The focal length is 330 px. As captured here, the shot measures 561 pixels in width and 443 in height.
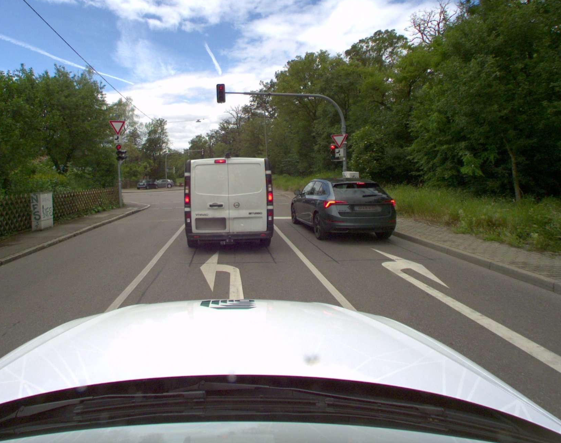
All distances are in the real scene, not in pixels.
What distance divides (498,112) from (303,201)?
8374mm

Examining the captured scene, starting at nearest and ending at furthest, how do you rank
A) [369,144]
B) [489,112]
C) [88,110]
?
1. [489,112]
2. [88,110]
3. [369,144]

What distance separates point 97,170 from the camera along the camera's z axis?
1601cm

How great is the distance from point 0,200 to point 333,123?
76.5 feet

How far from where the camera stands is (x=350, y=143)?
2352cm

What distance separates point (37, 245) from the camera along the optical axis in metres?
6.92

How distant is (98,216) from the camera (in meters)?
12.3

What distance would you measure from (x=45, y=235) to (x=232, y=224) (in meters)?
5.58

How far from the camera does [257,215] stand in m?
6.75

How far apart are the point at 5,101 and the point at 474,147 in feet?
57.5

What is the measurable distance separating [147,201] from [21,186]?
12.2 meters

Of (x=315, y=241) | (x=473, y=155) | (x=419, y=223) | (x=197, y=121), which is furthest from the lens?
(x=197, y=121)

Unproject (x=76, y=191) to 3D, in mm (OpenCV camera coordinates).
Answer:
(-8714, -1213, 12849)

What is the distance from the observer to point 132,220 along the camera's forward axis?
1178cm

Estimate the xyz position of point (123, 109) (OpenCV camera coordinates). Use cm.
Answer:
(-3030, -2115, 5758)

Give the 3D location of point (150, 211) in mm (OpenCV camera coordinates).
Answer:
(-6315, -433, 15215)

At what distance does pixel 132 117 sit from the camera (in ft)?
198

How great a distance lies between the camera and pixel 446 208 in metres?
9.90

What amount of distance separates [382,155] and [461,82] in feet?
28.9

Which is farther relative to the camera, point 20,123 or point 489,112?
point 489,112

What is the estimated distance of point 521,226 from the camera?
24.1 feet

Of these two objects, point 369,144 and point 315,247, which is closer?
point 315,247

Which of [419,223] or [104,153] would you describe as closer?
[419,223]
